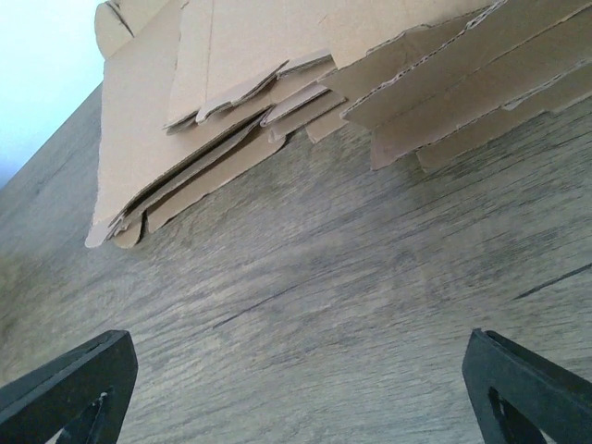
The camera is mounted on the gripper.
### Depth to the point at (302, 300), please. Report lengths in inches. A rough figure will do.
9 in

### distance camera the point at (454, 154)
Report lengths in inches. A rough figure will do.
7 in

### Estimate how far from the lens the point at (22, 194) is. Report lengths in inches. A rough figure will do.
22 in

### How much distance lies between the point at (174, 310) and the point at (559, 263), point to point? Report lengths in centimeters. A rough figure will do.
25 cm

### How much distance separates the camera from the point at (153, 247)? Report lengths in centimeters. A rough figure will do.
33 cm

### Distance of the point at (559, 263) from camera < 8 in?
yes

